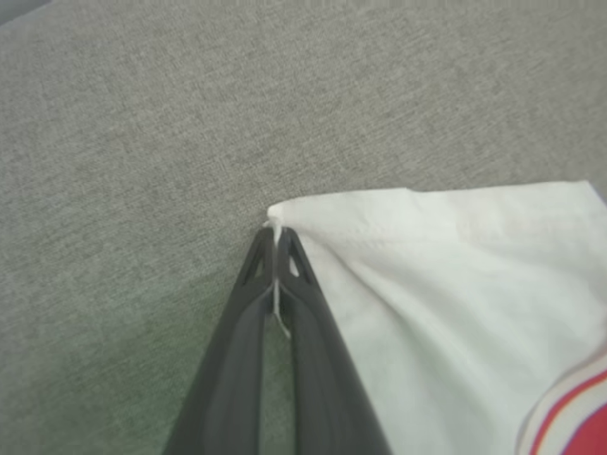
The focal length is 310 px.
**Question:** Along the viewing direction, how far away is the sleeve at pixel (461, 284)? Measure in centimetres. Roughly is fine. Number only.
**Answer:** 11

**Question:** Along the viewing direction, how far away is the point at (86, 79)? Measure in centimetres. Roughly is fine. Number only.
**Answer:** 10

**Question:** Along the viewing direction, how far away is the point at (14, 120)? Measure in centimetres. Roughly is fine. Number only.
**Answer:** 9

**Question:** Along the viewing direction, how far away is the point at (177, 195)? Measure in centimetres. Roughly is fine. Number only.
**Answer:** 9

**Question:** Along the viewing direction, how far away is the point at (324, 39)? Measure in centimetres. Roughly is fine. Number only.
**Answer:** 11

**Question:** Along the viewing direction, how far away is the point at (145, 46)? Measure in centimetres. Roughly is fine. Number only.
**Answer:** 10

